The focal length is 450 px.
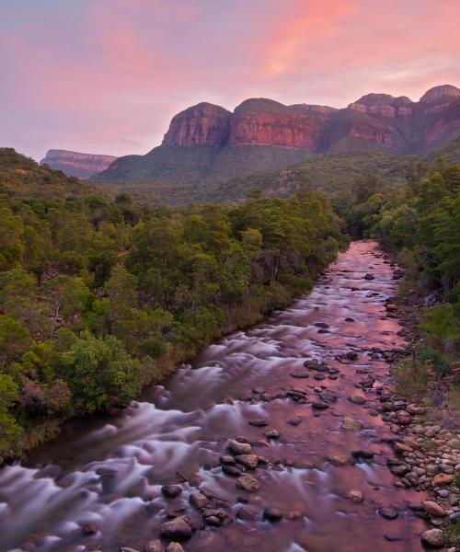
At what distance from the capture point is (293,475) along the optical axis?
14977 millimetres

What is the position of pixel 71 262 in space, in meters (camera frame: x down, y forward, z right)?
(-0.94, 31.52, -11.14)

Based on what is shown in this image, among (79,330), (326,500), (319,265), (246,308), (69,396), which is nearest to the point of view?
(326,500)

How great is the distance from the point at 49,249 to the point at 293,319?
2022cm

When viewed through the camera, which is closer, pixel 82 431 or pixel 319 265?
pixel 82 431

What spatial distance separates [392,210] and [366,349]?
49.3 meters

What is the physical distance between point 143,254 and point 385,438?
17864 millimetres

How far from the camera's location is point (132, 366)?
19.1 m

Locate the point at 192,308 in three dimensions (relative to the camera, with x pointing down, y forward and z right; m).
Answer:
(1.97, 27.14, -2.25)

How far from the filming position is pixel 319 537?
40.1 feet

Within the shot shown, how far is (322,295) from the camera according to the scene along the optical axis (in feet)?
138

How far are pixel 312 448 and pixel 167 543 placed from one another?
21.7ft

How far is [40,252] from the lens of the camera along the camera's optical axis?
34.1 metres

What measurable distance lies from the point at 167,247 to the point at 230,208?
1788cm

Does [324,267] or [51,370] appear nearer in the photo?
[51,370]

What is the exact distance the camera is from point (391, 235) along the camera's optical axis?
56812 millimetres

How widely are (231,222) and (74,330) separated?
2141 cm

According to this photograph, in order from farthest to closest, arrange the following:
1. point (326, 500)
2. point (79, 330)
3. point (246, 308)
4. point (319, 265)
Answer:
point (319, 265) > point (246, 308) > point (79, 330) > point (326, 500)

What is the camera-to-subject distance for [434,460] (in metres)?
15.3

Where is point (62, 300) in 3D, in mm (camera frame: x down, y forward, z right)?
(1131, 20828, -7791)

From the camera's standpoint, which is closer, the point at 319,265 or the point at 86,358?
the point at 86,358

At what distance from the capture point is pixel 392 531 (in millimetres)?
12398

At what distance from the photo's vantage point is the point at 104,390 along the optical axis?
18016 mm
